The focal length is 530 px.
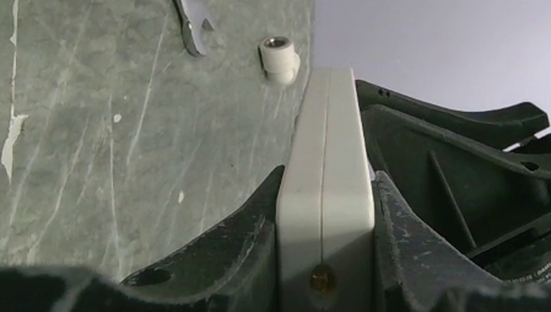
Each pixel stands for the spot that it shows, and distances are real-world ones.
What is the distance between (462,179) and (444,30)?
625 millimetres

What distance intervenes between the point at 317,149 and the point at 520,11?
2.475 feet

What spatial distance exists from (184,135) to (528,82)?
562 millimetres

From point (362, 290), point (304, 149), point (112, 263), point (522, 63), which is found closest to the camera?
point (362, 290)

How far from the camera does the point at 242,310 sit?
0.072m

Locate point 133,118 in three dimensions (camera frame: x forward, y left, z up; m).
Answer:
(0.371, 0.093, 0.026)

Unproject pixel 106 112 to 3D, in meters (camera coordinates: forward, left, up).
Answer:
(0.344, 0.102, 0.028)

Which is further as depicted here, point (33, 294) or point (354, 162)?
point (354, 162)

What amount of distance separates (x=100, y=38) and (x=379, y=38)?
576 mm

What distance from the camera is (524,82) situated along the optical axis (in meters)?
0.759

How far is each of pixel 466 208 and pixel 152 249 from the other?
9.75 inches

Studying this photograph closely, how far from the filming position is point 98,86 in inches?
13.20

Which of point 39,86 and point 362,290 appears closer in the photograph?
point 362,290

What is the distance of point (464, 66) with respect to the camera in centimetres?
78.6

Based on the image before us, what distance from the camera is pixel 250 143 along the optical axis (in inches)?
22.99

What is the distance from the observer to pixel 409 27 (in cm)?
81.1

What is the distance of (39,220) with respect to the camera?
29.8 cm

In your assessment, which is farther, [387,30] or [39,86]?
[387,30]

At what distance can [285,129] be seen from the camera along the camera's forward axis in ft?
2.325

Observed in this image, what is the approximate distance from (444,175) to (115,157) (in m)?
0.216

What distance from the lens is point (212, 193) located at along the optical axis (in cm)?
49.9

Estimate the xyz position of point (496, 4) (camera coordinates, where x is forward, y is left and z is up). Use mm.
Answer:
(764, -340, 233)

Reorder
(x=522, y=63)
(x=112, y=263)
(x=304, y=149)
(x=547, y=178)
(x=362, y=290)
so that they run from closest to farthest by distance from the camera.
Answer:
1. (x=362, y=290)
2. (x=304, y=149)
3. (x=547, y=178)
4. (x=112, y=263)
5. (x=522, y=63)
